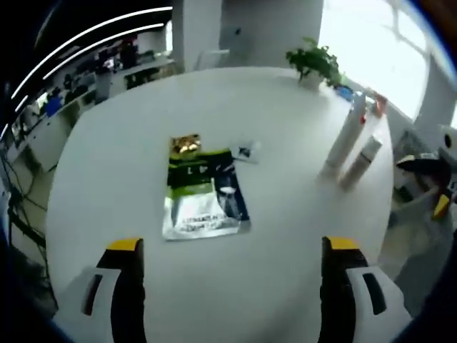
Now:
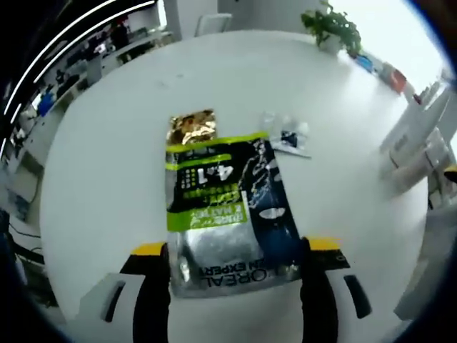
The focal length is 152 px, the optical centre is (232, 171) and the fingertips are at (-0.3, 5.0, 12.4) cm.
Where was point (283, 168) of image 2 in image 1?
[237, 168]
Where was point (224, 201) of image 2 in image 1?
[201, 183]
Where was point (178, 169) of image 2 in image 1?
[175, 167]
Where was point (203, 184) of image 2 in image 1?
[189, 174]
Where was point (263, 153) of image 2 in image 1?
[227, 160]
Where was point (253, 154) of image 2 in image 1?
[221, 160]
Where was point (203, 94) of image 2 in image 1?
[196, 120]
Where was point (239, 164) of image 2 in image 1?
[212, 165]
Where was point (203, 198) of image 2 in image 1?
[188, 182]
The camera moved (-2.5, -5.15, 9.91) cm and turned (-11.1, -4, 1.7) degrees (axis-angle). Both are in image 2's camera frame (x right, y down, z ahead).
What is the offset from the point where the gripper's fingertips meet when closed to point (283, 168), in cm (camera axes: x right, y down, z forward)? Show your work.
Same point in image 1: (237, 168)
Lens distortion: small
Without the rotation = (237, 168) rotated by (11.1, 4, -1.7) degrees = (247, 138)
Parallax in x = 247 − 283 = -36 px
Pixels from centre = 247 − 232 = 15 px
Depth = (focal length × move right − pixels from centre × move ahead) ÷ parallax = (152 × (-2.5) − 15 × 9.91) ÷ (-36) = (-380 − 148.65) ÷ (-36) = -528.65 ÷ (-36) = 14.7 cm
Right of the camera ≈ 5.1 cm
Down from the camera ≈ -0.3 cm
Offset = (right, down, depth) − fingertips = (5.1, -0.3, 14.7) − (-0.3, 5.0, 12.4) = (5.4, -5.3, 2.3) cm
Between the fingers? no
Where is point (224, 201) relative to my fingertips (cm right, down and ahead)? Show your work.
Same point in image 1: (201, 183)
Lens distortion: small
Without the rotation = (201, 183) rotated by (11.1, 4, -1.7) degrees = (212, 154)
Parallax in y = 154 − 201 = -47 px
Pixels from centre = 154 − 171 = -17 px
Depth = (focal length × move down − pixels from centre × move ahead) ÷ parallax = (152 × (-5.15) − (-17) × 9.91) ÷ (-47) = (-782.8 − (-168.47)) ÷ (-47) = -614.33 ÷ (-47) = 13.1 cm
Right of the camera = (x − centre x) × depth ÷ focal length = (224 − 232) × 13.1 ÷ 152 = -0.7 cm
Down from the camera = (y − centre y) × depth ÷ focal length = (201 − 171) × 13.1 ÷ 152 = 2.6 cm
Offset = (right, down, depth) − fingertips = (-0.7, 2.6, 13.1) − (-0.3, 5.0, 12.4) = (-0.4, -2.4, 0.7) cm
Between the fingers? no
